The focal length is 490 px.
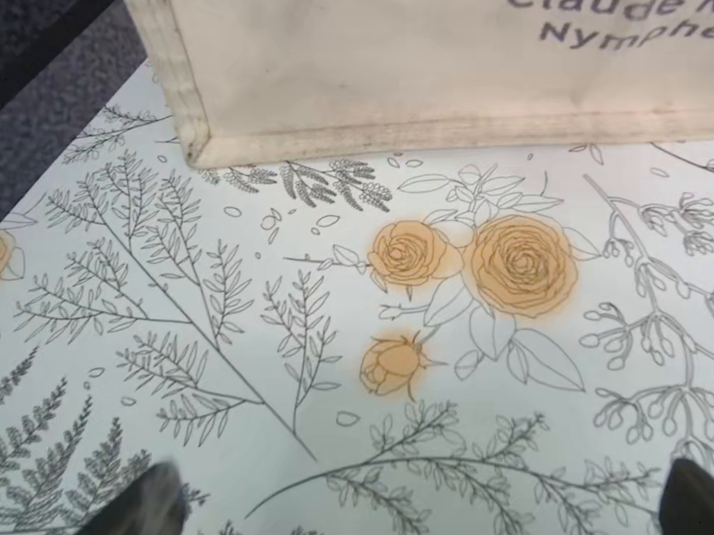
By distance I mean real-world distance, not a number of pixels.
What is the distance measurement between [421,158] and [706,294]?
0.11 m

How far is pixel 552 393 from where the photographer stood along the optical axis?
150 millimetres

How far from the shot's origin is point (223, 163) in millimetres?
208

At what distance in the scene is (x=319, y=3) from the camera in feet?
0.45

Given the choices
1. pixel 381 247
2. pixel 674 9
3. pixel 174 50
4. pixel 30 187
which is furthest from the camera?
pixel 30 187

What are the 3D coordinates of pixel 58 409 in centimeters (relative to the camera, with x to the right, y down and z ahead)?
(-9.4, 4.1, 17.7)

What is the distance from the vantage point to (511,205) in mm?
183

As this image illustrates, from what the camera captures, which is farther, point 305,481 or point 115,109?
point 115,109

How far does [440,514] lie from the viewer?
0.465 feet

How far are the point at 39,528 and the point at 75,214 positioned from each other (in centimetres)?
10.8

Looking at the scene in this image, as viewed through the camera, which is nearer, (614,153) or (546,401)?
(546,401)

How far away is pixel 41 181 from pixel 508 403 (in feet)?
0.69

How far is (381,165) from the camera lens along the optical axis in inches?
7.97

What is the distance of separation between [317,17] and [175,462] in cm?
13.2

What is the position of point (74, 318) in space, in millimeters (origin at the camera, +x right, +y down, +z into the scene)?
(-99, 16, 193)

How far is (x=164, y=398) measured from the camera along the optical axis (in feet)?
0.56

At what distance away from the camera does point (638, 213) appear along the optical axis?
0.17 m

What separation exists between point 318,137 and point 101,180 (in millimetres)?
100

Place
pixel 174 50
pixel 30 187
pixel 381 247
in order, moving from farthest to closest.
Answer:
pixel 30 187 → pixel 381 247 → pixel 174 50

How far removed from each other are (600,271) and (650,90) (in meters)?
0.07

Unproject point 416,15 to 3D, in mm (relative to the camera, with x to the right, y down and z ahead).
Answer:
(18, -70, 138)

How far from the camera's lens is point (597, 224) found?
0.17 metres

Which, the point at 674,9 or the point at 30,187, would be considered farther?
the point at 30,187
